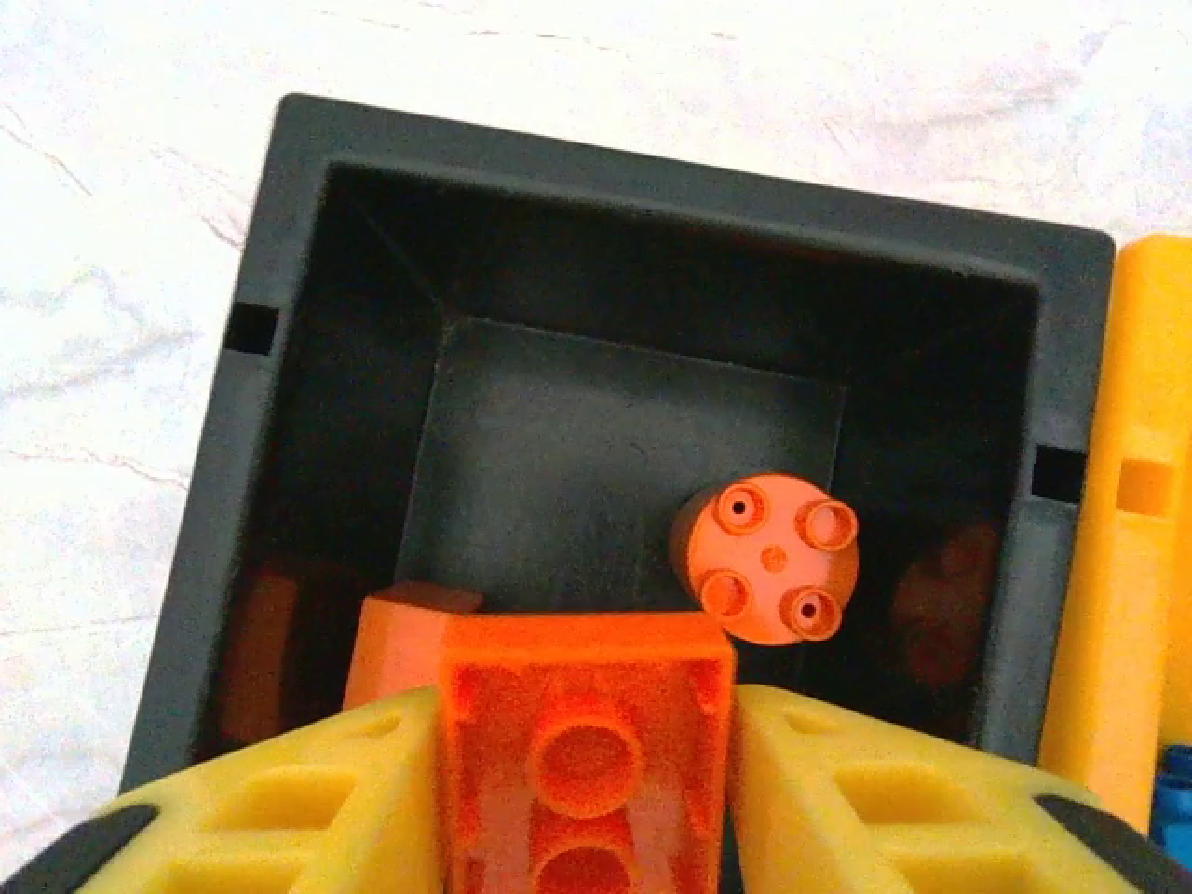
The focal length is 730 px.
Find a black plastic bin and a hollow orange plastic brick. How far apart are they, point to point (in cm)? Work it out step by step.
Black plastic bin: at (503, 343), depth ≈ 17.8 cm
Hollow orange plastic brick: at (585, 721), depth ≈ 7.5 cm
Gap across the image ≈ 5.7 cm
Depth gap = 17.8 − 7.5 = 10.3 cm
Straight-line distance = √(gap across the image² + depth gap²) = √(5.7² + 10.3²) = 11.8 cm
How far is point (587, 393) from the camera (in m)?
0.176
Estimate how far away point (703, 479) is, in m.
0.174
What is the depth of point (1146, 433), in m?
0.095
